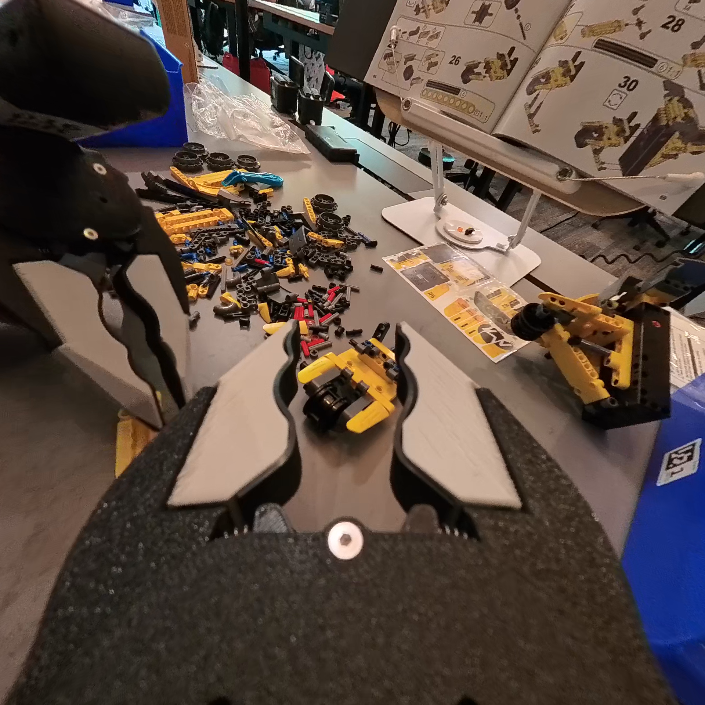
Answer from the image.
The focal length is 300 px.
The point at [663, 241] appears at a camera distance of 2782 mm.
Taking depth into account, the point at [266, 494] and the point at [663, 241] are 4146 mm apart.
Given the point at [186, 157] and the point at [266, 494], the farther one from the lens is the point at [186, 157].
Relative to the camera, the point at [560, 472] sits at a depth of 68 mm.
